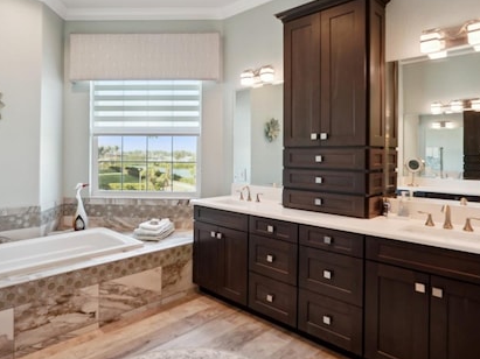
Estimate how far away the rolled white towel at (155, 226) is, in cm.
327.7
